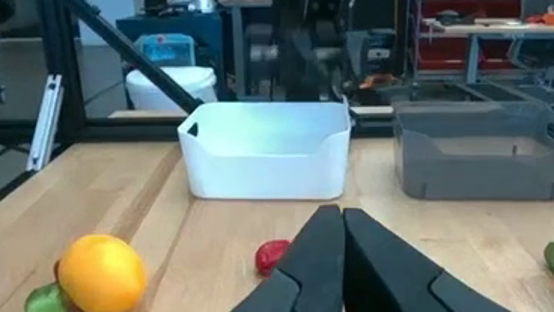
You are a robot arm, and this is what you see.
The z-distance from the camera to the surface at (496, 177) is 52.8 cm.
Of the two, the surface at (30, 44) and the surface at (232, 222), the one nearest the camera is the surface at (232, 222).
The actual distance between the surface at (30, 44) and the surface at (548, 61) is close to 418.6 cm.
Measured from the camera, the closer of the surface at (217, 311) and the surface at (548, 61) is the surface at (217, 311).
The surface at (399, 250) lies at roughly 8.2 cm from the camera.
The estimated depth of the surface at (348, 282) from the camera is 8.8 cm.
